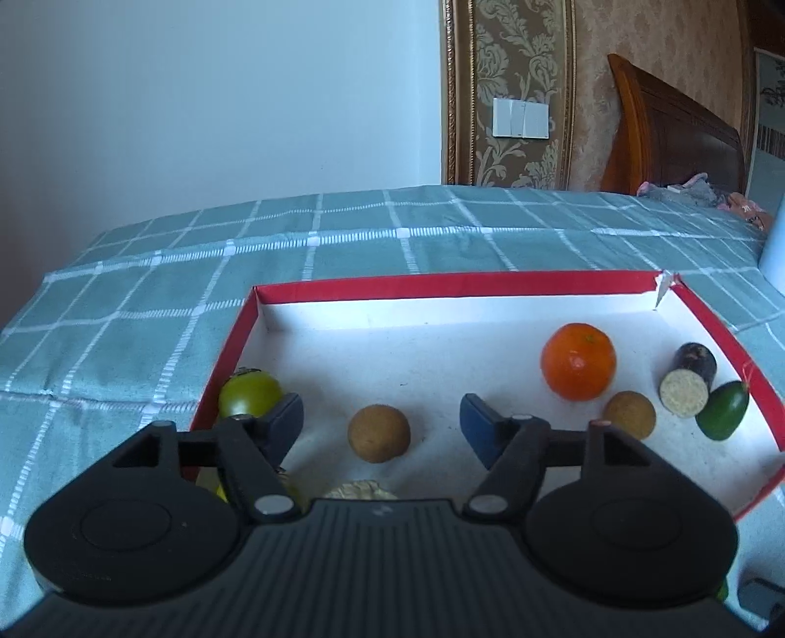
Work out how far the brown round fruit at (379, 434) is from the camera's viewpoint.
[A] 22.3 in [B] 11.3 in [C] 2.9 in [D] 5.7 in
[D] 5.7 in
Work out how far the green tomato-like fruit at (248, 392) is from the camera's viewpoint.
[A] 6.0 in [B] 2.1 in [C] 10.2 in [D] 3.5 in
[A] 6.0 in
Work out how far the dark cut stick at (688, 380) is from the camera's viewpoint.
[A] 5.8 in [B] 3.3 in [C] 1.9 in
[A] 5.8 in
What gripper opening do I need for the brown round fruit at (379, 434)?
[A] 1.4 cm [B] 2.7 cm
[B] 2.7 cm
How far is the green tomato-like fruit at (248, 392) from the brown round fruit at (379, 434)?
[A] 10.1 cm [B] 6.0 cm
[B] 6.0 cm
